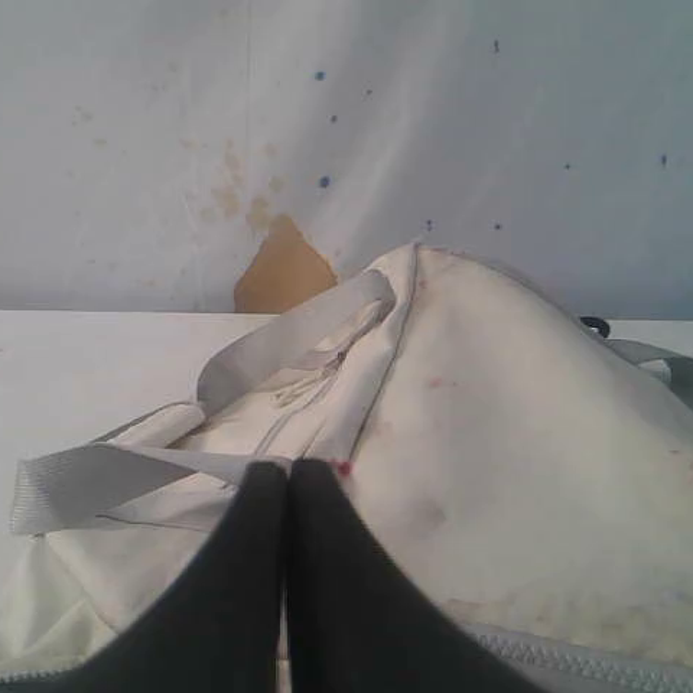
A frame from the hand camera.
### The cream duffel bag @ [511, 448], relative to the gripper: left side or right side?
right

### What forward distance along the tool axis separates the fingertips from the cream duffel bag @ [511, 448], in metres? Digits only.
0.218

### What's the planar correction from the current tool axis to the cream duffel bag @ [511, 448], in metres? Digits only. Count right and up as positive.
(0.118, -0.120)

